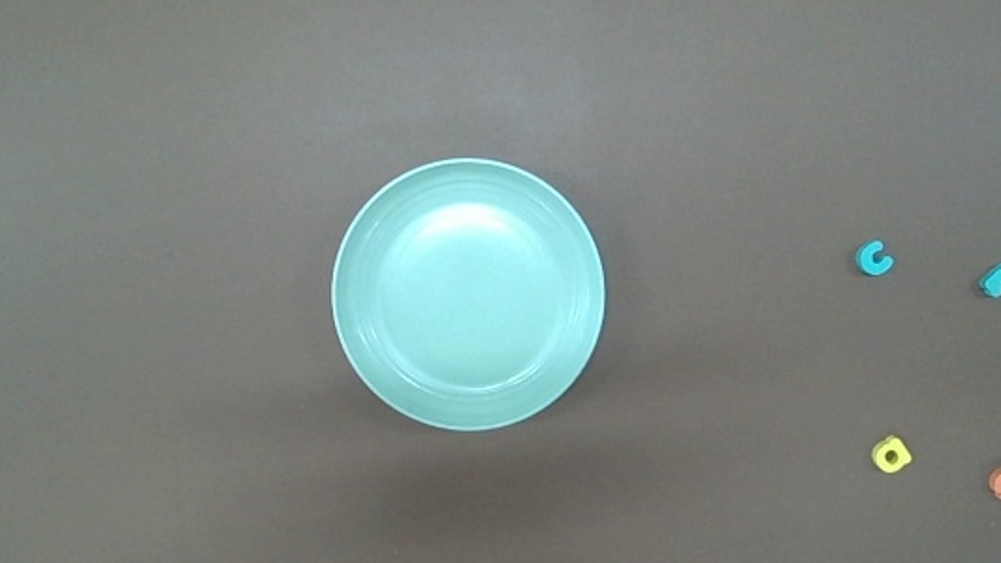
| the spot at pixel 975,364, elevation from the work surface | 0.000 m |
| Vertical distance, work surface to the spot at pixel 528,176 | 0.026 m |
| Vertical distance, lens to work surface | 0.552 m |
